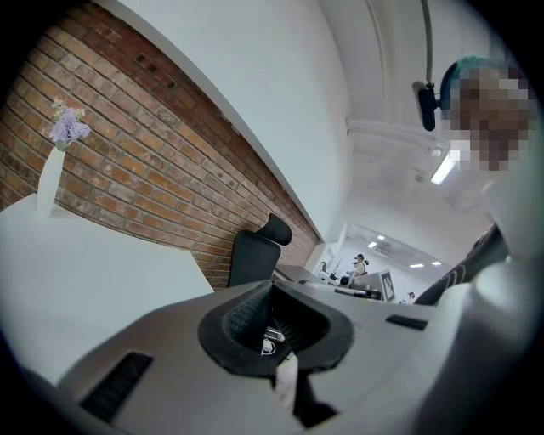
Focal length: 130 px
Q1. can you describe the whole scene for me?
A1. it's a tilted, wide-angle view of a bright indoor space that looks like an office, with a brick wall on the left and white walls and ceiling. an open black container sits on a grey surface in the middle, with a white table and a vase of purple flowers to the left. a person with a blurred-out face is close by on the right, and there are more people and desks further back.

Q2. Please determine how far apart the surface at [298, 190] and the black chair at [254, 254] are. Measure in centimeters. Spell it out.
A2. Sixty-one centimetres.

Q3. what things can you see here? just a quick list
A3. flowers in a vase, tables, black chair, open black container, brick wall, people, ceiling lights

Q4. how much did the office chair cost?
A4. i can't tell what it cost just from a photo.

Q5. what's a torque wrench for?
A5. it's for tightening bolts or nuts to a set amount of twisting force.

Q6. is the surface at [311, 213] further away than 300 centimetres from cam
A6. No.

